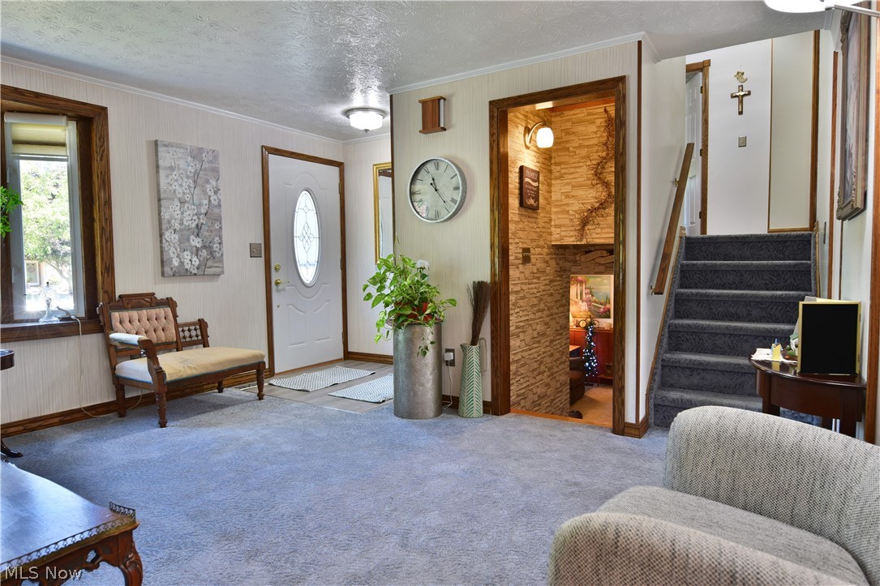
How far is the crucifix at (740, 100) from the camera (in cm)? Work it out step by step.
Opposite edges: (748, 89), (737, 114)
True span ≈ 31.0 cm
Span in the image = √((748 - 737)² + (114 - 89)²) = 27 px
Focal length ≈ 510 px
Depth = focal length · true span / span in the image = 510 · 31.0 / 27 = 585.6 cm
